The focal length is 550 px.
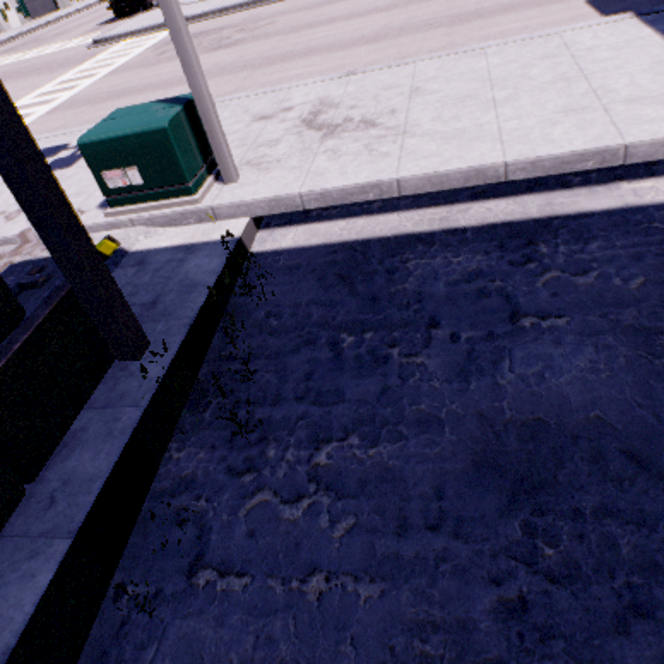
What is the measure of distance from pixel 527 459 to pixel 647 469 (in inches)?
31.0

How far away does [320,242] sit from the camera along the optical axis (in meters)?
6.97

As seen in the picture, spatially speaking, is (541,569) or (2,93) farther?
(2,93)

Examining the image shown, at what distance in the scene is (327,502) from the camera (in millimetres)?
4213

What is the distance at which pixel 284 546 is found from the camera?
4.03 meters

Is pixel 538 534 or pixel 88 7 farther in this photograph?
pixel 88 7

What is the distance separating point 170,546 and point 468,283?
3761 mm

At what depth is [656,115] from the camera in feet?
20.9

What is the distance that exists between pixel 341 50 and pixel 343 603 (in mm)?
13547

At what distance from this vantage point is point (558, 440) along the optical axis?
4.13 m

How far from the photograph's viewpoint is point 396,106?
8707 millimetres

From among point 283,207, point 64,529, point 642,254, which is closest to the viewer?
point 64,529

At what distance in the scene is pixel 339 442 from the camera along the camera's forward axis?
4.61 meters

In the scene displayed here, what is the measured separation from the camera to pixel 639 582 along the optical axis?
3304 millimetres

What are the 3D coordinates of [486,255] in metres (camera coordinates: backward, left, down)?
(-5.97, -1.68, -0.82)

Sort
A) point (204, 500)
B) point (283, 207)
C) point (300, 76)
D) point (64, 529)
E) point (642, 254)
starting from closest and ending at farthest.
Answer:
1. point (64, 529)
2. point (204, 500)
3. point (642, 254)
4. point (283, 207)
5. point (300, 76)

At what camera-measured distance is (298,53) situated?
14.7 metres

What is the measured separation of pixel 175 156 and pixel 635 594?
6.70 m

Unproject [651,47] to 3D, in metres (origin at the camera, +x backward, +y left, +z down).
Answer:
(-8.17, -4.68, -4.17)

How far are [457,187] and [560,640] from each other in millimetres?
4955

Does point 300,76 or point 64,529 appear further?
point 300,76

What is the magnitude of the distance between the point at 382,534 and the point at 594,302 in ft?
9.68

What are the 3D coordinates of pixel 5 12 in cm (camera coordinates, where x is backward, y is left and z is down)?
(-4997, 2938, -2869)
